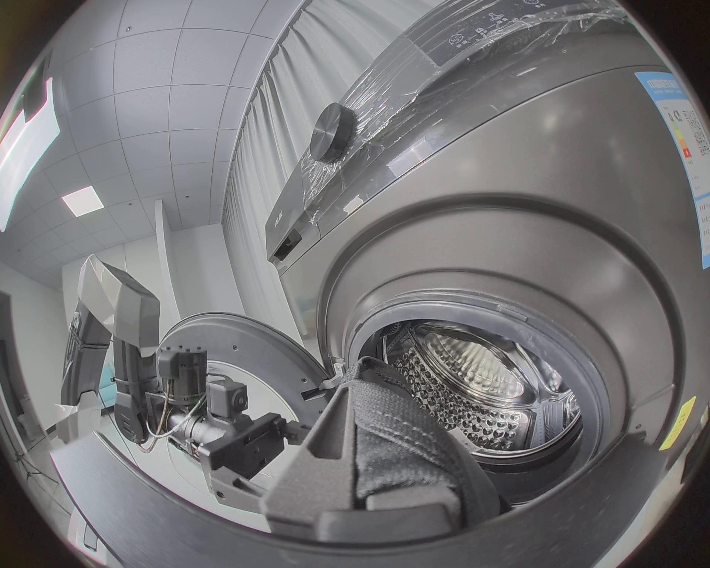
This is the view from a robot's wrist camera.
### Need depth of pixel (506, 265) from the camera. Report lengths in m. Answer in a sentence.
From the lens, pixel (506, 265) is about 0.105 metres away.

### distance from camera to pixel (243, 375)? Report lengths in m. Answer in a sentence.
In camera coordinates, pixel (243, 375) has a depth of 0.288 metres.

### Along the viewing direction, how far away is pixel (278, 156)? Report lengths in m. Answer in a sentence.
Pixel (278, 156) lies at roughly 1.222 metres from the camera.

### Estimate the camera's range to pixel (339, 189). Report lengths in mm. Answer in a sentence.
Pixel (339, 189) has a depth from the camera of 179 millimetres.

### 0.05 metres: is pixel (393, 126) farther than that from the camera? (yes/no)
yes

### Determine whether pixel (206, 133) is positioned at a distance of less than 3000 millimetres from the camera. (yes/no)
yes

